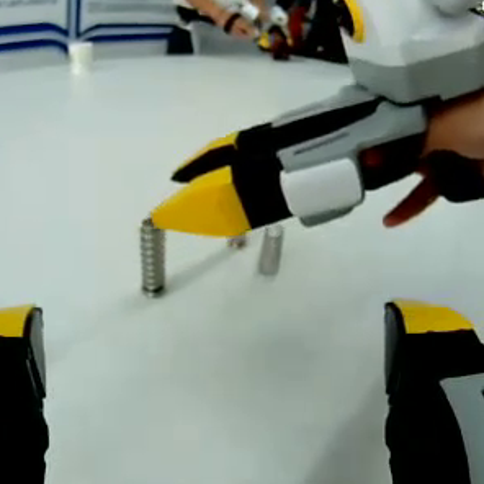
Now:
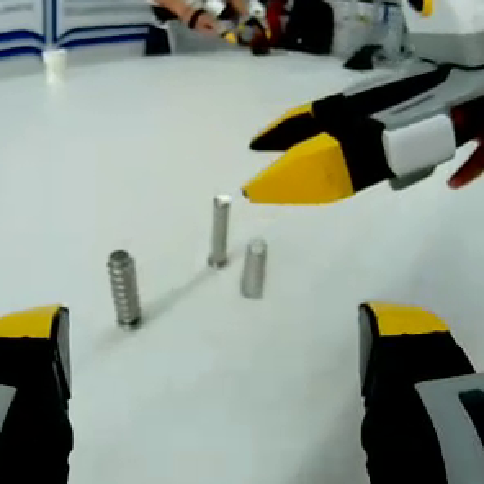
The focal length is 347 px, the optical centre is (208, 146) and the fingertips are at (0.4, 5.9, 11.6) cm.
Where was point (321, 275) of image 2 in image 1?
[334, 261]
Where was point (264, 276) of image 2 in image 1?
[280, 258]
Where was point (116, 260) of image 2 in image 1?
[148, 226]
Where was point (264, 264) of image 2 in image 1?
[280, 246]
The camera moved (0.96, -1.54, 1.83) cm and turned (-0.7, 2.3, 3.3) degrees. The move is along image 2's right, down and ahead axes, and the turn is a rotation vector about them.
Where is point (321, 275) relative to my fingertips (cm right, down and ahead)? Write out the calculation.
Same point in image 1: (334, 261)
Lens distortion: too large to triangulate
Estimated depth ~ 24.6 cm
Right of the camera ~ 8.8 cm
Down from the camera ~ 10.0 cm
Offset = (right, down, depth) - fingertips = (8.8, 10.0, 24.6) - (0.4, 5.9, 11.6) = (8.4, 4.1, 13.0) cm
If I closed now, would that point be between the fingertips? no
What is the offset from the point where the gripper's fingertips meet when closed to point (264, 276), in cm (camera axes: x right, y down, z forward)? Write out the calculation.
Same point in image 1: (280, 258)
Lens distortion: too large to triangulate
Estimated depth ~ 24.6 cm
Right of the camera ~ 4.2 cm
Down from the camera ~ 9.8 cm
Offset = (right, down, depth) - fingertips = (4.2, 9.8, 24.6) - (0.4, 5.9, 11.6) = (3.8, 3.9, 13.0) cm
If I closed now, would that point be between the fingertips? no
